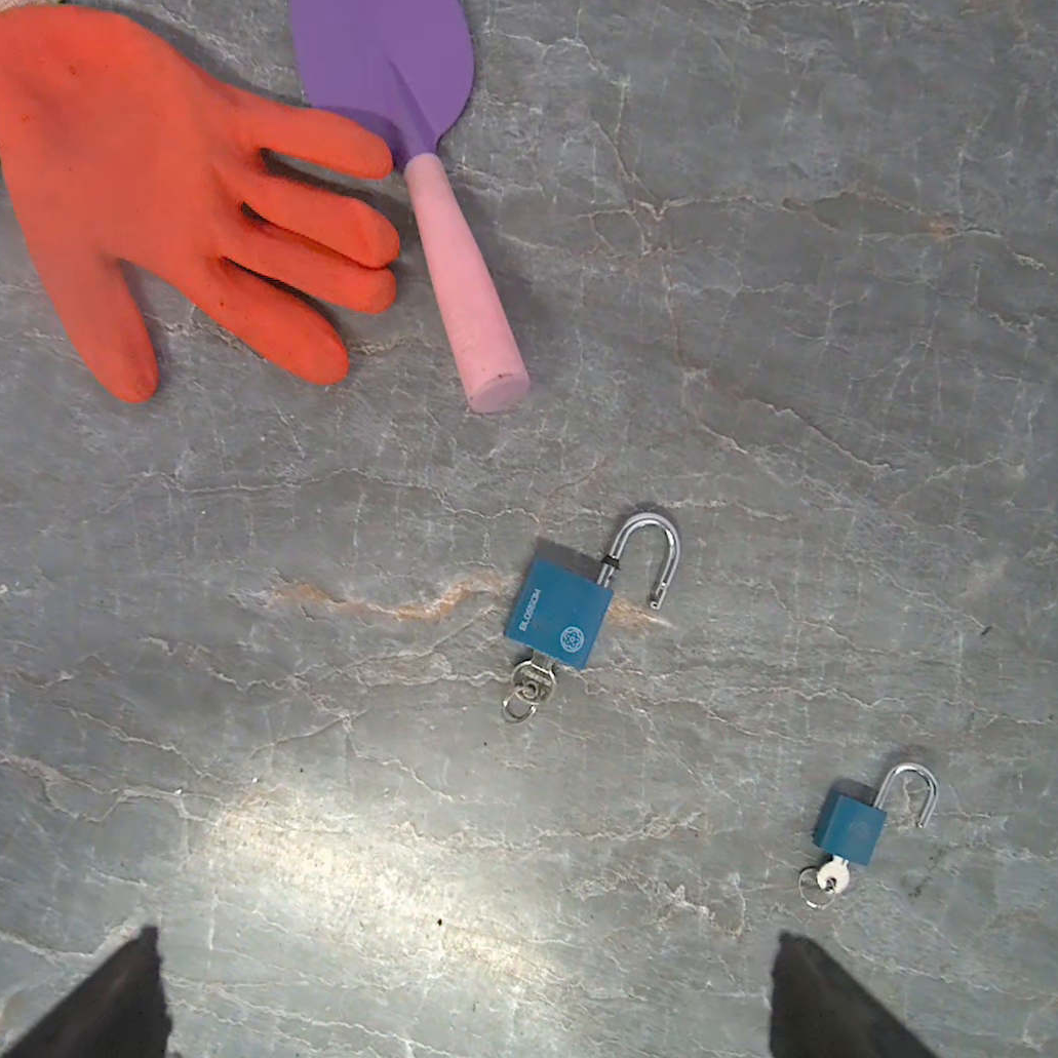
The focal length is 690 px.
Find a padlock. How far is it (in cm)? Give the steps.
Pixel: (562, 603)
Opposite edges: (539, 559), (599, 631)
Size in pixels = sqrt((599 - 539)^2 + (631 - 559)^2) = 94 px
Actual size: about 3.8 cm
Depth = focal length * actual size / size in pixels = 690 * 3.8 / 94 = 27.9 cm
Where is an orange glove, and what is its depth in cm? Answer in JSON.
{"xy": [131, 142], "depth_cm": 27.3}
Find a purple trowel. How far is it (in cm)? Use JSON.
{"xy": [378, 44], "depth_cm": 28.8}
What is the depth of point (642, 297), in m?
0.30
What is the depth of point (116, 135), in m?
0.27
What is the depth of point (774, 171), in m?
0.30
